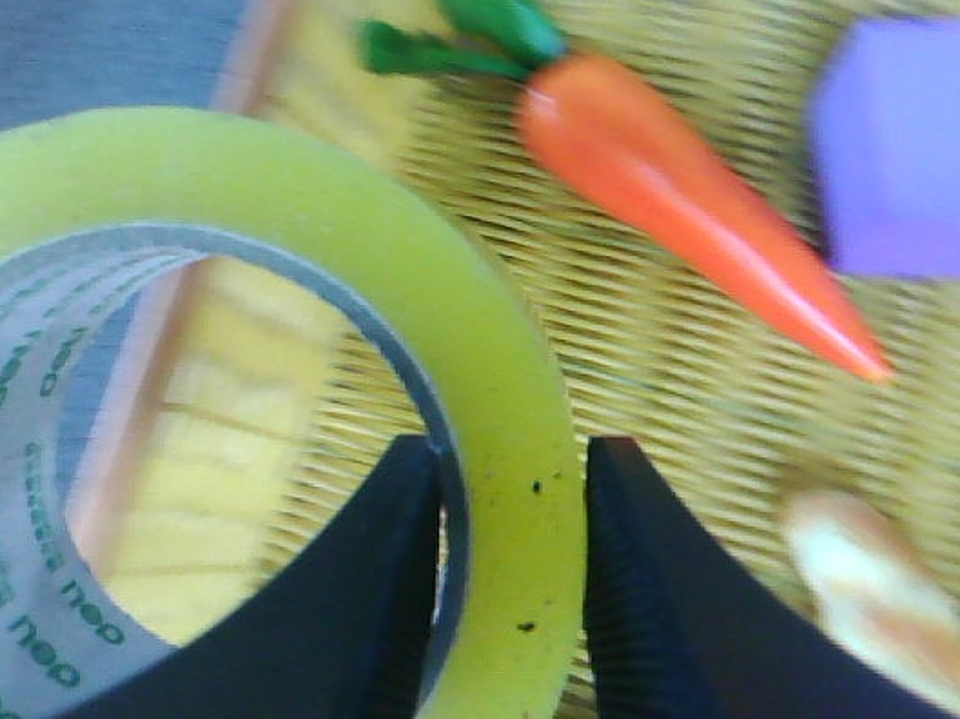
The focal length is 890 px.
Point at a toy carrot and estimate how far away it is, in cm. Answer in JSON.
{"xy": [597, 126], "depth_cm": 28.1}
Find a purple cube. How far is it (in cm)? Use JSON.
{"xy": [957, 140], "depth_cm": 25.6}
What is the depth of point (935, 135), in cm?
25.7
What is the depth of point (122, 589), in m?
0.231
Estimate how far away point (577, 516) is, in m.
0.100
